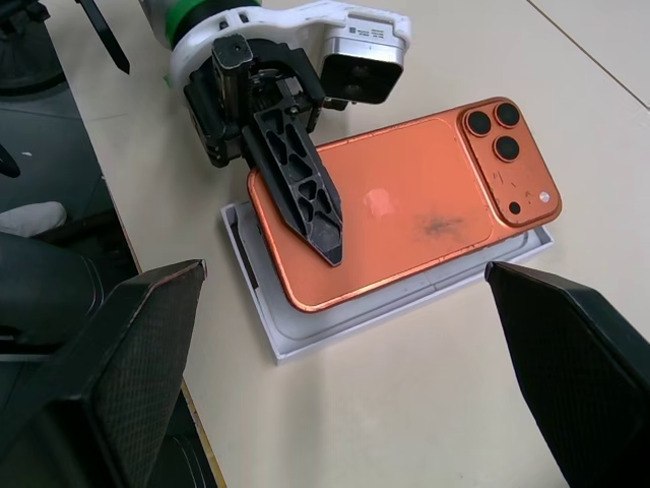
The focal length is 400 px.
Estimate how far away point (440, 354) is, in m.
0.216
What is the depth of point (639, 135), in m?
0.305
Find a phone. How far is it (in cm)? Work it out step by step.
Position in the image: (439, 187)
Edge pixels: (379, 130), (430, 266)
Size in pixels = √((430 − 379)² + (266 − 130)²) = 145 px
Physical size ≈ 7.7 cm
Distance from the camera = focal length × physical size / size in pixels = 400 × 7.7 / 145 = 21.2 cm
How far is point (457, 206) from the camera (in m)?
0.213
